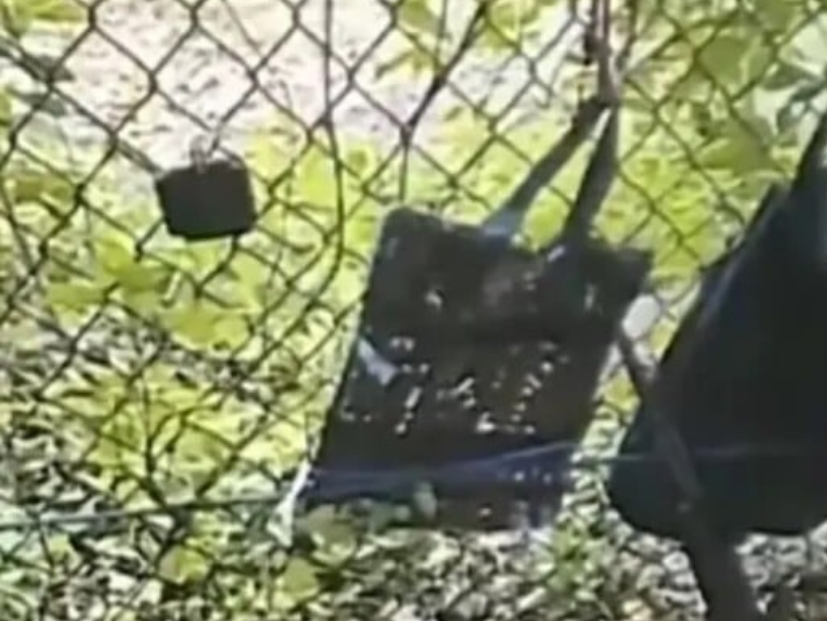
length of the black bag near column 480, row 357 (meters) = 0.37
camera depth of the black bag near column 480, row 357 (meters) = 2.60
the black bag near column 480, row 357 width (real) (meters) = 0.21
